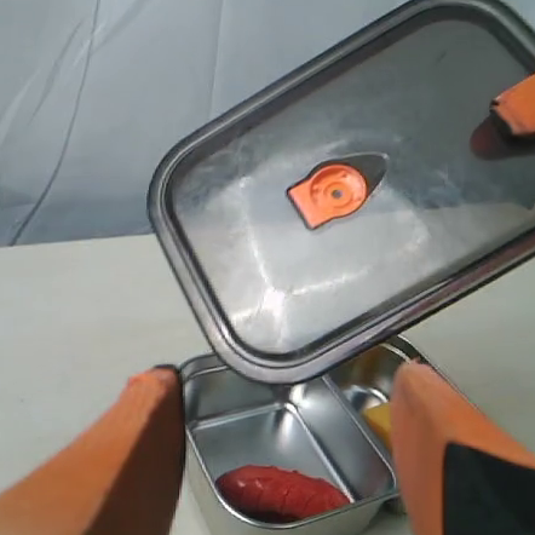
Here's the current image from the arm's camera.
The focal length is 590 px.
gripper tip distance to the small glossy red sausage at (269, 494): 29.2 centimeters
